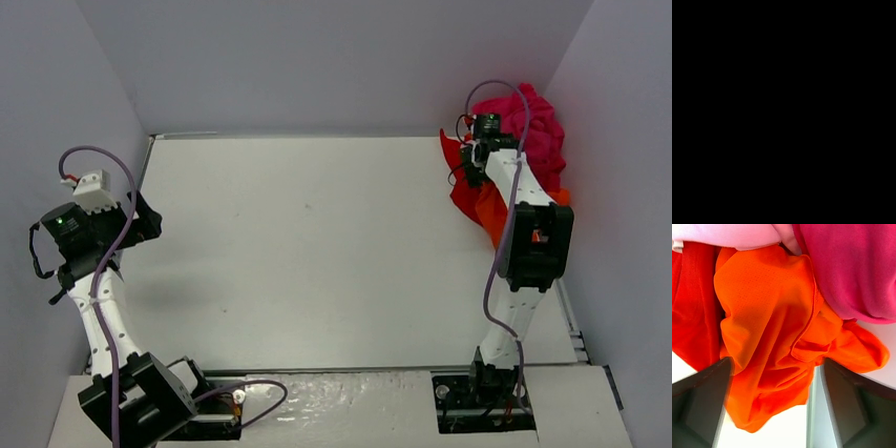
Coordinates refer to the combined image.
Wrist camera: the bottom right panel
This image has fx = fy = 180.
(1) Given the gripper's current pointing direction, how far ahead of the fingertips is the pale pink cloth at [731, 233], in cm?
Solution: 4.5 centimetres
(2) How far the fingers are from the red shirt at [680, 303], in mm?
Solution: 92 millimetres
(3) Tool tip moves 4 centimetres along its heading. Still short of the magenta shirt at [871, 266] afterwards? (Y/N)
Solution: N
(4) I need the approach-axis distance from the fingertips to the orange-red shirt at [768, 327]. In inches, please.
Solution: 0.8 inches
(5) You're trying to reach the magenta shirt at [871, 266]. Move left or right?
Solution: right
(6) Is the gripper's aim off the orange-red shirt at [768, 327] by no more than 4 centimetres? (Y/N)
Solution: Y
